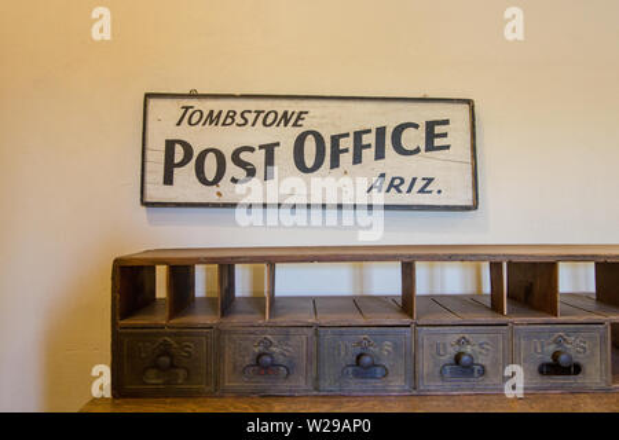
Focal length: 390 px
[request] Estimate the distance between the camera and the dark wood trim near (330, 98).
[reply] 71.2 centimeters
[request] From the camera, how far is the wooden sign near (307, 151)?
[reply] 70.7 centimeters
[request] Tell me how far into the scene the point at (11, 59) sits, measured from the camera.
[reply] 70.6 centimeters
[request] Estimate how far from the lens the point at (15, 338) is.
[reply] 69.6 centimeters
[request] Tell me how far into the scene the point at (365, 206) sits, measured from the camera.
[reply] 71.2 centimeters
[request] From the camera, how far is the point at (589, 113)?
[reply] 73.6 centimeters
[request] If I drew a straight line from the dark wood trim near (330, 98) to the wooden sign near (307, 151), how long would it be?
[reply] 10.7 centimeters
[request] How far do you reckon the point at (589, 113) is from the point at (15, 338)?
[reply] 112.1 centimeters
